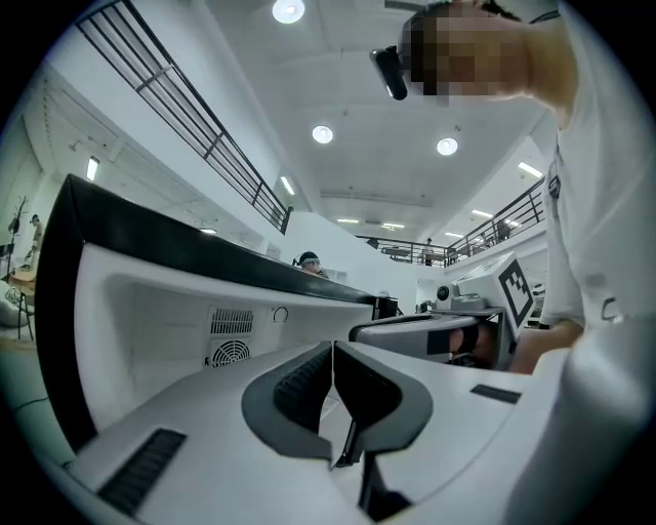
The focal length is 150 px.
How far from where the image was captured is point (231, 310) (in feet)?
0.854

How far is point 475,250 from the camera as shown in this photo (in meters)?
3.628

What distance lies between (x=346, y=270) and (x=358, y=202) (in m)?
2.889

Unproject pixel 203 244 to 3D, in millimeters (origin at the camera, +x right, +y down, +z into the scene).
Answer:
(-64, -11, 64)

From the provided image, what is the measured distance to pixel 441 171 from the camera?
3.338 metres

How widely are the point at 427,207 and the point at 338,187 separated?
3.196 meters

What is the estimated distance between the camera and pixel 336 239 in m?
4.138

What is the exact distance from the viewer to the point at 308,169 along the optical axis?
4.300 m

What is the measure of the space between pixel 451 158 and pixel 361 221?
154.96 inches

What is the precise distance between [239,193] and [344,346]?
11.128ft

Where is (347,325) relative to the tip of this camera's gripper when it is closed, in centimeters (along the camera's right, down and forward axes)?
(2.8, 8.1, 22.2)

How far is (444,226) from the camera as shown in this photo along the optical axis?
5103 mm

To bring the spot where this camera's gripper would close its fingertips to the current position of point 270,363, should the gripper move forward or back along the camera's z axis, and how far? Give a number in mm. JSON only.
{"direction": "back", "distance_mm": 38}

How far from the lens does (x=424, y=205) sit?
469.4cm

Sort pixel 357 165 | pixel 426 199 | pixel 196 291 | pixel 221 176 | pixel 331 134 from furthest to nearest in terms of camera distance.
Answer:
pixel 426 199 → pixel 357 165 → pixel 331 134 → pixel 221 176 → pixel 196 291

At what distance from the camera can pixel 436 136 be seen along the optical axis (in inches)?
99.37

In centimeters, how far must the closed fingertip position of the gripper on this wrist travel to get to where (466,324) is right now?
11.7

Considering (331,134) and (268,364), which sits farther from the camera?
(331,134)

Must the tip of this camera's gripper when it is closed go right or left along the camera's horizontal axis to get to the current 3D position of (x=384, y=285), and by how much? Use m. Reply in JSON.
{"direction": "right", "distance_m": 1.305}

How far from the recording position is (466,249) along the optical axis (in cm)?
398.6

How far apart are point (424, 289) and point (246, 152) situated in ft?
20.465

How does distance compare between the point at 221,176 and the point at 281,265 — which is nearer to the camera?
the point at 281,265

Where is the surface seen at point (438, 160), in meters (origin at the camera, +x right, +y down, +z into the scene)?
(2.753, -2.733, 3.074)

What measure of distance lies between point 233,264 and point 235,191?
3.292 m

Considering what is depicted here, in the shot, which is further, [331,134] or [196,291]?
[331,134]

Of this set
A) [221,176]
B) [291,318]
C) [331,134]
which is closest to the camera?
[291,318]

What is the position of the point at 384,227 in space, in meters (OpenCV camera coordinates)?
(2.185, -1.593, 6.069)
